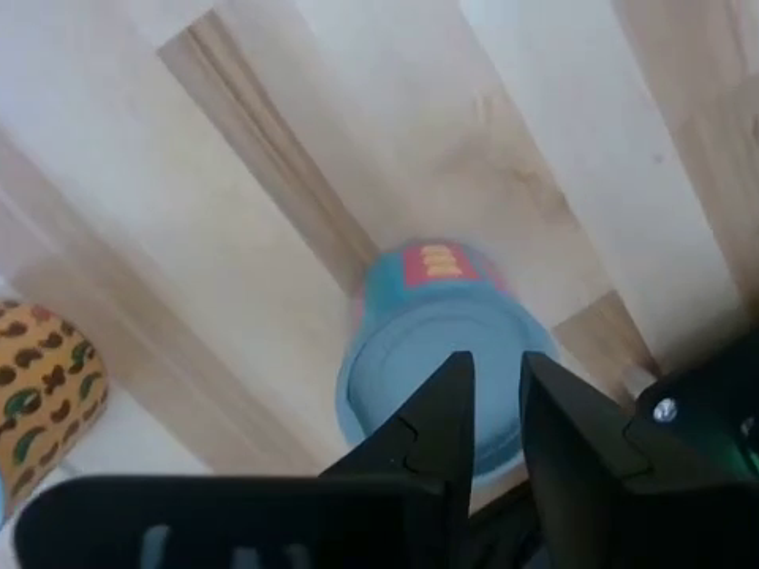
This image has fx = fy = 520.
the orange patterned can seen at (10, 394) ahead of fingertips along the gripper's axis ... 3.0 cm
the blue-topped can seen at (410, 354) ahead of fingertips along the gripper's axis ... 3.3 cm
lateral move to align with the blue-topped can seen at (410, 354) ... 2.2 cm to the left
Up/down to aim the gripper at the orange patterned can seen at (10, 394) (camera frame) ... down
